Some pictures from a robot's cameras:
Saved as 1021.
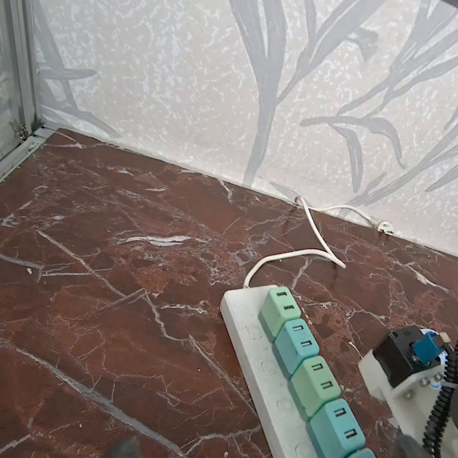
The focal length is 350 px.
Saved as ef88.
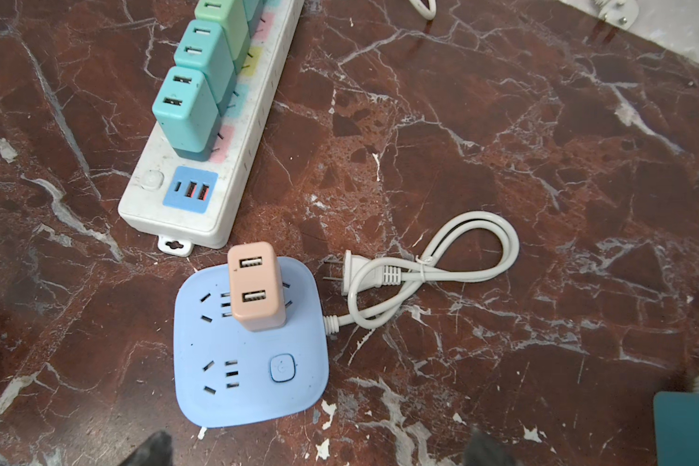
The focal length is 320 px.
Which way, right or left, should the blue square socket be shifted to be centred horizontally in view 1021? left
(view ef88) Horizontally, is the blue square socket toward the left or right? left
